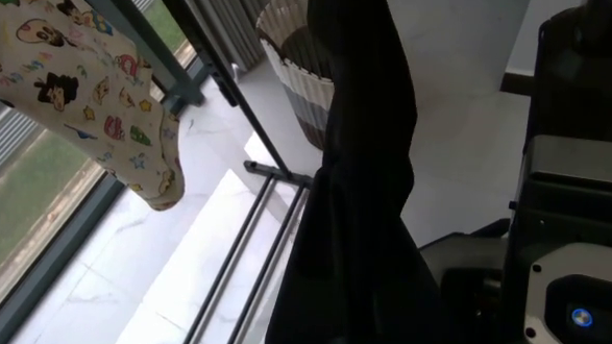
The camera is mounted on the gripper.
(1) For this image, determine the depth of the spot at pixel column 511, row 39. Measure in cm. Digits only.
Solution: 135.6
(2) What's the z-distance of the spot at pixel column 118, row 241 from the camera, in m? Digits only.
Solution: 1.335
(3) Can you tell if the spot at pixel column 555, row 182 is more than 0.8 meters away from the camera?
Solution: no
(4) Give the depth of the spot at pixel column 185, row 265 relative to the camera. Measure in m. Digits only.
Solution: 1.201
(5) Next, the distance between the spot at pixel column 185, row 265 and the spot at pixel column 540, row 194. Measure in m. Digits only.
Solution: 1.124
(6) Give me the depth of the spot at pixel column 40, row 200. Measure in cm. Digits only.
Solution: 126.9
